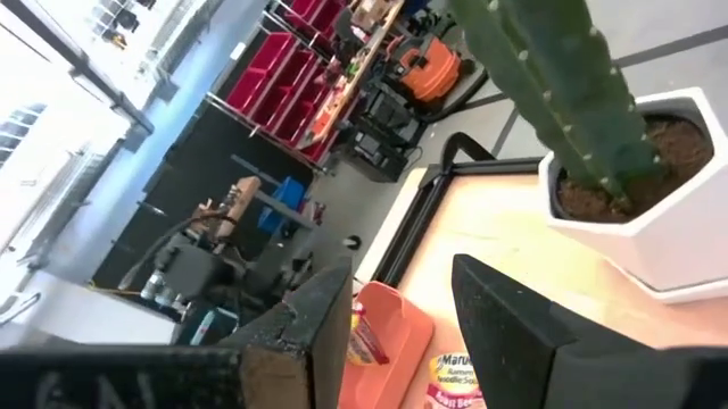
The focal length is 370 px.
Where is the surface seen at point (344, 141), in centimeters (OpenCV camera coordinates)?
(-17.6, -54.5, 307.8)

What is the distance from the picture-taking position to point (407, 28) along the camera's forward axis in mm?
3422

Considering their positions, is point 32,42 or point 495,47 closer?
point 495,47

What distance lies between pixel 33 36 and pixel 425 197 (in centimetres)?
251.8

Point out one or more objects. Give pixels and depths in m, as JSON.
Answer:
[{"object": "white pot", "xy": [637, 216], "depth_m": 0.274}]

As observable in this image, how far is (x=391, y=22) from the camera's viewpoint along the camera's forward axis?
3127mm

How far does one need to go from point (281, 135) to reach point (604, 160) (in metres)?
4.211

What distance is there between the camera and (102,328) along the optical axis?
428.5 cm

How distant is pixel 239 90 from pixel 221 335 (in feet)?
9.208

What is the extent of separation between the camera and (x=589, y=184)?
30.3 centimetres

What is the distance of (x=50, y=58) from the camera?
7.547 feet

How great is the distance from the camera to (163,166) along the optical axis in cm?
408.0

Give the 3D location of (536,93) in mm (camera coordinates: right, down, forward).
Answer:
(110, -73, 235)

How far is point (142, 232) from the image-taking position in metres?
4.109

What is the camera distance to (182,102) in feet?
13.729

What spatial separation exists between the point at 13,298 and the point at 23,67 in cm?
258.3

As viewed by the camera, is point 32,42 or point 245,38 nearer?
point 32,42

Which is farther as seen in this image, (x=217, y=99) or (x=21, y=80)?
(x=217, y=99)
